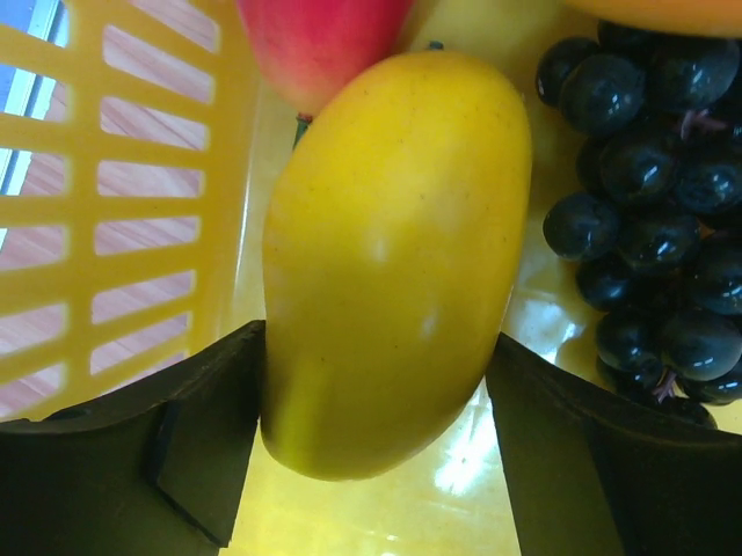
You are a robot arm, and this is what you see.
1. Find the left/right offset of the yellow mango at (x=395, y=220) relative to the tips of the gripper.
right 0.5 centimetres
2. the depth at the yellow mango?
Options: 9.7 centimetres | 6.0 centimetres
9.7 centimetres
